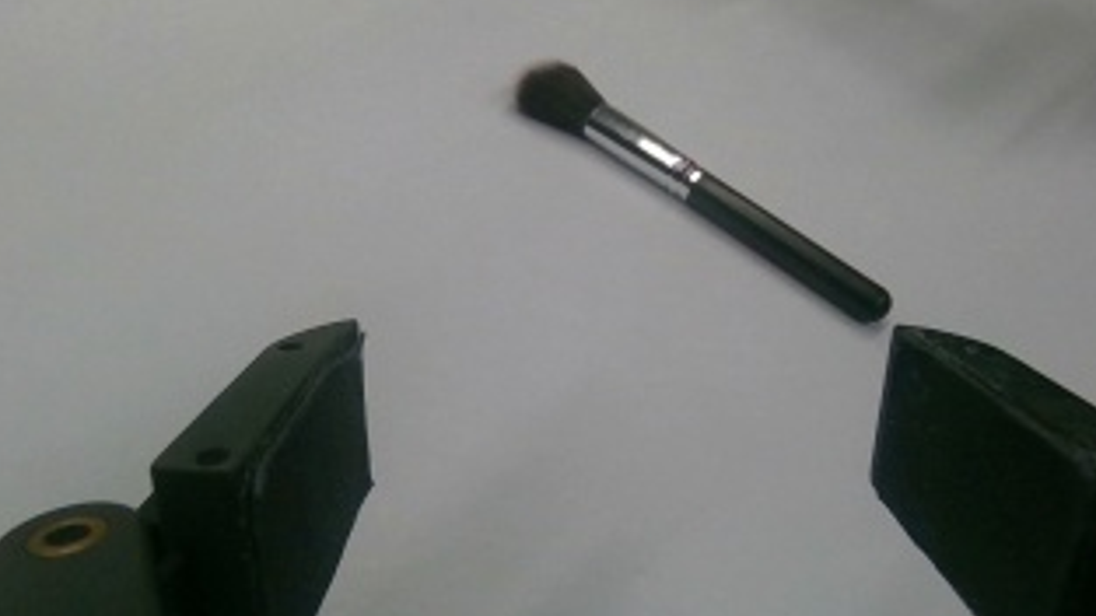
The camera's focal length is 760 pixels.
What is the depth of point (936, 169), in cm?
30.3
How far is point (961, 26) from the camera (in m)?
0.375
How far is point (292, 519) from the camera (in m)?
0.079
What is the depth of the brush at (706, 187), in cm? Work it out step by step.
True span: about 14.9 cm
Edges: (527, 76), (890, 302)
Span in pixels = sqrt((890 - 527)^2 + (302 - 76)^2) = 428 px
Depth = focal length * true span / span in pixels = 760 * 14.9 / 428 = 26.5 cm
